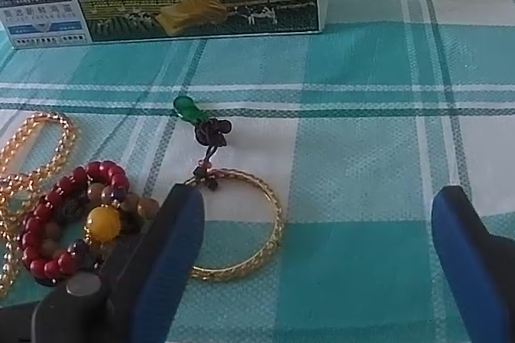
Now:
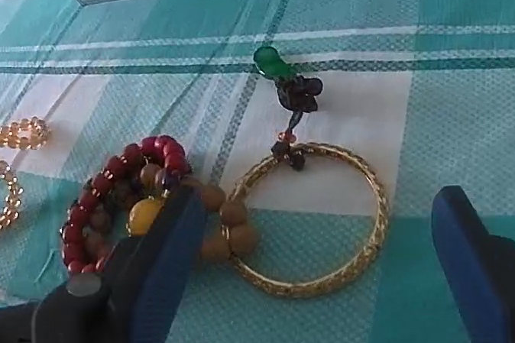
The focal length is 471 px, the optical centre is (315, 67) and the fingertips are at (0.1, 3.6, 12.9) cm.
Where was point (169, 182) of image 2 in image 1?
[119, 195]
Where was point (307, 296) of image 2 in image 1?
[225, 279]
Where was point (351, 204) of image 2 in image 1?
[254, 214]
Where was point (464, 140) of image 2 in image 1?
[339, 169]
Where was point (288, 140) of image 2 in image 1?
[205, 167]
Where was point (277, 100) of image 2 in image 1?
[194, 137]
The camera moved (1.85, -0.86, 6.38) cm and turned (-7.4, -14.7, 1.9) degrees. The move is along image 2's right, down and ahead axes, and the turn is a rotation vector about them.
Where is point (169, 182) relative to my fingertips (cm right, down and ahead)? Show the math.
Match in image 1: (119, 195)
Lens distortion: too large to triangulate
Estimated depth ≈ 17.3 cm
Right of the camera ≈ -5.7 cm
Down from the camera ≈ 4.5 cm
From the fingertips = (right, down, depth) − fingertips = (-5.7, 4.5, 17.3) − (0.1, 3.6, 12.9) = (-5.8, 0.9, 4.4) cm
Would closing now pinch that exact spot? no
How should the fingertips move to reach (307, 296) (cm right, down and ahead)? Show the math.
Match in image 1: (225, 279)
Lens distortion: large, but it has little effect on this depth
With the camera's turn undone = (225, 279) rotated by (7.4, 14.7, -1.9) degrees = (354, 208)
Parallax in y = 208 − 296 = -88 px
Pixels from centre = 208 − 67 = 141 px
Depth = (focal length × move down − pixels from centre × move ahead) / parallax = (471 × (-0.86) − 141 × 6.38) / (-88) = (-405.06 − 899.58) / (-88) = -1304.64 / (-88) = 14.8 cm
Right of the camera ≈ -0.3 cm
Down from the camera ≈ 7.8 cm
From the fingertips = (right, down, depth) − fingertips = (-0.3, 7.8, 14.8) − (0.1, 3.6, 12.9) = (-0.4, 4.2, 1.9) cm
Would closing now pinch that exact spot? no
